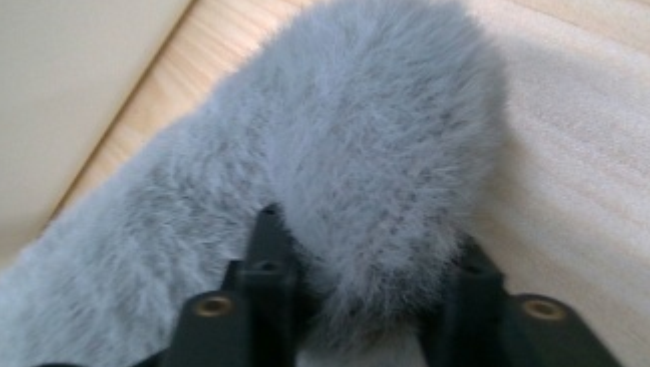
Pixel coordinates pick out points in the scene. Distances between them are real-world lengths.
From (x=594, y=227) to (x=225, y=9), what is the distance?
16.9 centimetres

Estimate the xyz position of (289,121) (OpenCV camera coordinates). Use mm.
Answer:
(-8, -13, 94)

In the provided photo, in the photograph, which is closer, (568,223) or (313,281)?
(313,281)

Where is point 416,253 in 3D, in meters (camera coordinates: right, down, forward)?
(0.016, 0.012, 0.076)

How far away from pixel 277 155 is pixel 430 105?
1.28 inches

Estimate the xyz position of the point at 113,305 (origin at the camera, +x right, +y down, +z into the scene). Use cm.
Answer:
(-4.4, 2.5, 8.8)

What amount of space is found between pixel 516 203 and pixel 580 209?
14mm

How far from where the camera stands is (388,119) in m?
0.085

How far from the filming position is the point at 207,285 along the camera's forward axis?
0.088 metres

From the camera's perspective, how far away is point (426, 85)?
8.6 cm

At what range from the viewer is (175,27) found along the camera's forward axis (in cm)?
21.4

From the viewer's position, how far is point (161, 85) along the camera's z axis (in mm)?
206

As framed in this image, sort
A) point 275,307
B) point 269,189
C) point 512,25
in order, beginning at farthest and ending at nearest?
point 512,25, point 269,189, point 275,307

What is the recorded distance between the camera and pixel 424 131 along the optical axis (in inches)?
3.26

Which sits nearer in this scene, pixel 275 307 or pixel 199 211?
pixel 275 307

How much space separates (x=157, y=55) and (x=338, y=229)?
0.175 m

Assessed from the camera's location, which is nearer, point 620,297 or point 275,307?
point 275,307

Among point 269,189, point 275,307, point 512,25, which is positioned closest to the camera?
point 275,307

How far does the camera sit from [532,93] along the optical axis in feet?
0.390

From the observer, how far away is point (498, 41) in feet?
0.420

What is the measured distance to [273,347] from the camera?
73 mm

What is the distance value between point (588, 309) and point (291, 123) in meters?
0.078

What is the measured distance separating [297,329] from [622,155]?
0.085 m
